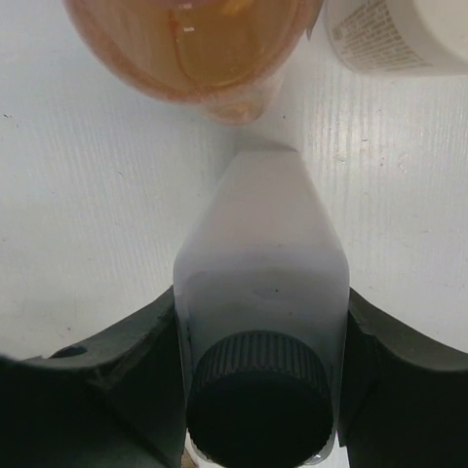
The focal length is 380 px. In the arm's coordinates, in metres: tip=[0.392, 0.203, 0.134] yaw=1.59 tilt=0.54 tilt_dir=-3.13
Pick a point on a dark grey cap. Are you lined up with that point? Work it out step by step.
Dark grey cap: at (261, 405)
Spot straight below the gripper: (262, 281)
Gap right in the image: about 0.000 m
Gap up in the image: about 0.002 m
Image right, in the arm's axes = (cos(yaw), sin(yaw)) = (cos(1.59), sin(1.59)) = (-0.019, 1.000)
Image up, in the arm's axes = (-sin(yaw), cos(yaw)) = (-1.000, -0.019)
Move = gap right * image right + gap up * image up = 0.000 * (-0.019, 1.000) + 0.002 * (-1.000, -0.019) = (-0.002, 0.000) m
Goal = tip + move = (0.392, 0.203) + (-0.002, 0.000) = (0.390, 0.203) m
Length of the move = sqrt((-0.002)^2 + 0.000^2) = 0.002 m
Lined up (within 0.02 m)? 0.002 < 0.02, so yes
